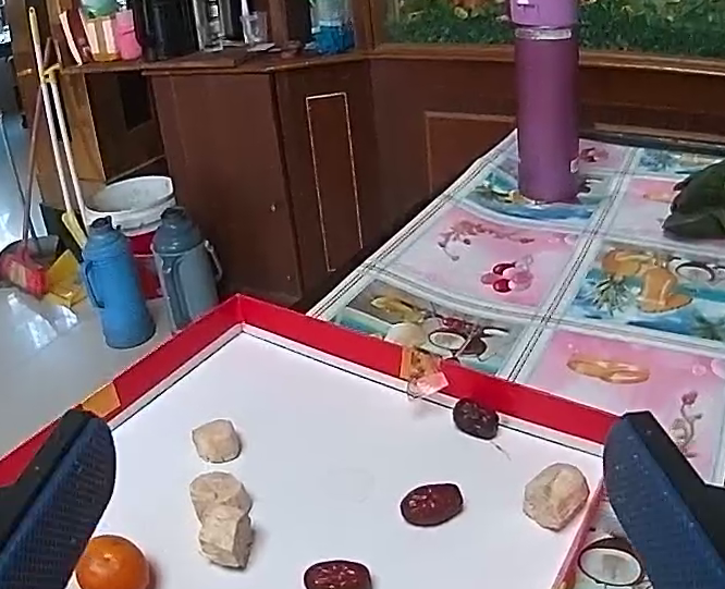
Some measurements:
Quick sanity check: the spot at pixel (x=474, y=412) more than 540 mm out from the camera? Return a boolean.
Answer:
false
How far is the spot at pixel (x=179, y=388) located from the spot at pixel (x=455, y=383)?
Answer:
The actual distance between the spot at pixel (x=179, y=388) and the spot at pixel (x=455, y=383) is close to 167 mm.
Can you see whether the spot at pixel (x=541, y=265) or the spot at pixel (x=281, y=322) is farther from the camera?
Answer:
Of the pair the spot at pixel (x=541, y=265) and the spot at pixel (x=281, y=322), the one farther out is the spot at pixel (x=541, y=265).
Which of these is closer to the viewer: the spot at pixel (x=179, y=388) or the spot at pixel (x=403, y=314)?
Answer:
Comparing how far the spot at pixel (x=179, y=388) and the spot at pixel (x=403, y=314) are from the camera, the nearer is the spot at pixel (x=179, y=388).
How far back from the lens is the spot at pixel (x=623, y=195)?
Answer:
The camera depth at the spot at pixel (x=623, y=195) is 631 mm.
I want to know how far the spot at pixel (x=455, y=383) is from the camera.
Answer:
The distance between the lens and the spot at pixel (x=455, y=383) is 374 mm.
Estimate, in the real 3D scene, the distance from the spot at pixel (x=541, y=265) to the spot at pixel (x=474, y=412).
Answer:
From the spot at pixel (x=541, y=265) to the spot at pixel (x=474, y=412) it is 212 mm.
